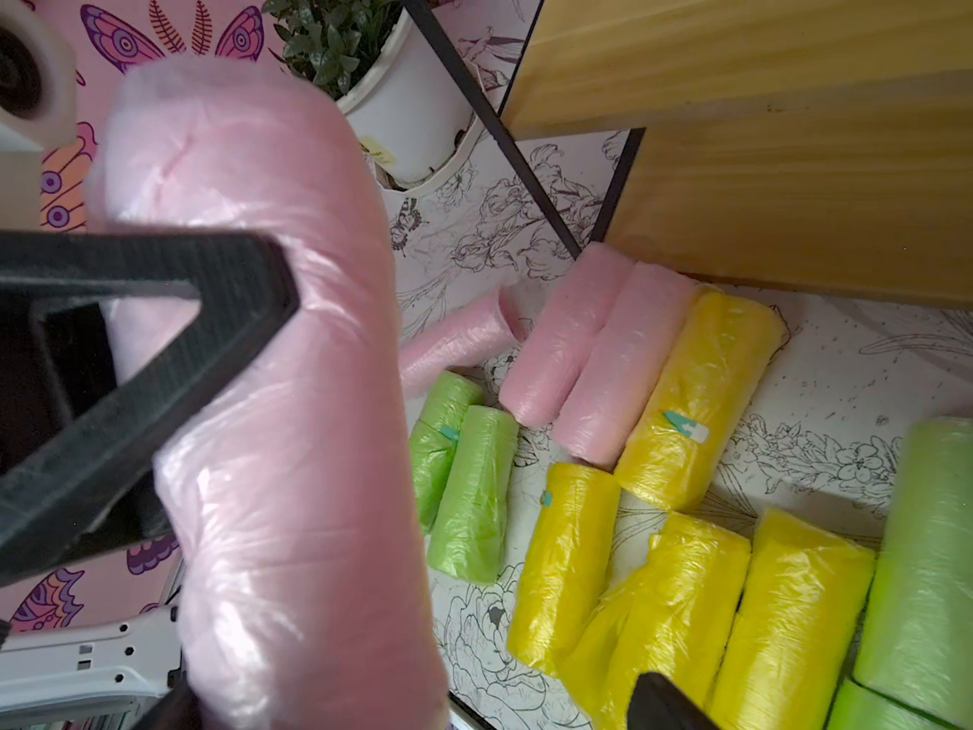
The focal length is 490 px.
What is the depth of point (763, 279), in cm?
33.8
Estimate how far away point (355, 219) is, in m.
0.100
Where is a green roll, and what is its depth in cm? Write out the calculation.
Position in the image: (472, 517)
Edges: (445, 489), (506, 498)
Span in pixels = √((506 - 445)² + (498 - 489)²) = 62 px
Real span ≈ 5.1 cm
Depth = focal length × real span / span in pixels = 490 × 5.1 / 62 = 40.3 cm
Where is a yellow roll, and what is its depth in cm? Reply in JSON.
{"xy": [810, 571], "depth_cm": 25.9}
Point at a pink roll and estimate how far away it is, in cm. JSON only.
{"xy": [607, 400], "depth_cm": 35.3}
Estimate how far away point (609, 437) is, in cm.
35.1
